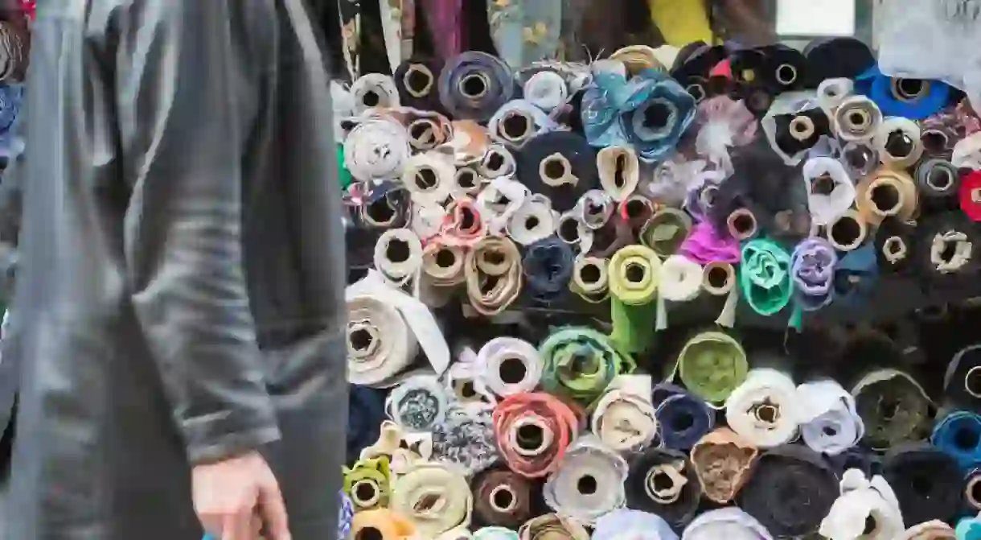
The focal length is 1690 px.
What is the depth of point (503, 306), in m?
2.775
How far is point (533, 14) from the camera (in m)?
2.810
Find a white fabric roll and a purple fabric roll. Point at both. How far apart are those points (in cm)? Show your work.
White fabric roll: at (764, 409), depth ~ 272.7 cm
Purple fabric roll: at (813, 273), depth ~ 271.6 cm
Difference in the image plane ~ 23.2 cm
Depth difference = 272.7 - 271.6 = 1.1 cm
Straight-line distance = sqrt(difference in the image plane**2 + depth difference**2) = sqrt(23.2**2 + 1.1**2) = 23.2 cm
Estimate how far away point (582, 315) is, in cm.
277.9
